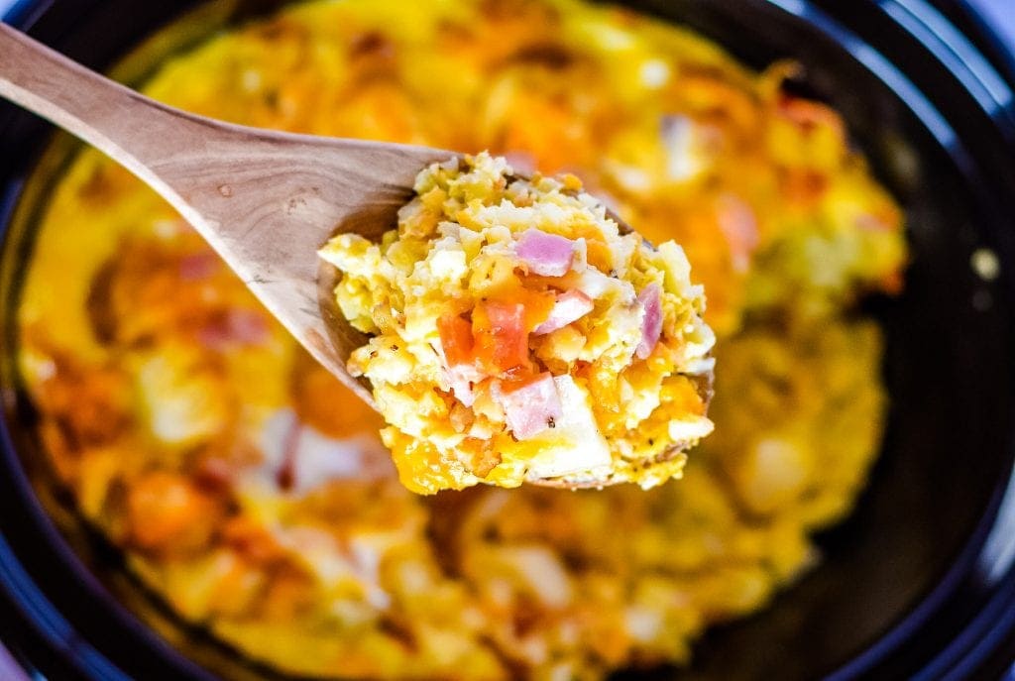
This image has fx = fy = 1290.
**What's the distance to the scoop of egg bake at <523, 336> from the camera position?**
21.7 cm

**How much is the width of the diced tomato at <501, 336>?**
0.9 cm

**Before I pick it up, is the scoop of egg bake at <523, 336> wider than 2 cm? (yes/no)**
Yes

